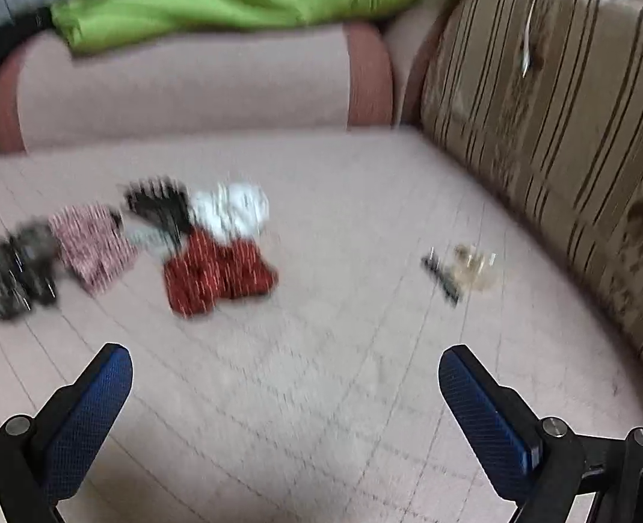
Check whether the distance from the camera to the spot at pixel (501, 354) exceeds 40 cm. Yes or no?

no

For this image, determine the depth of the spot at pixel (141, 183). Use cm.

Roughly 43.6 cm.

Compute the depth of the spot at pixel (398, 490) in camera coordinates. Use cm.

Roughly 20.0 cm from the viewpoint.

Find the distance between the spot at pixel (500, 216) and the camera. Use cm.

It's 47.1 cm away.

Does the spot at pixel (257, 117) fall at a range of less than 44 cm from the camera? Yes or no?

no

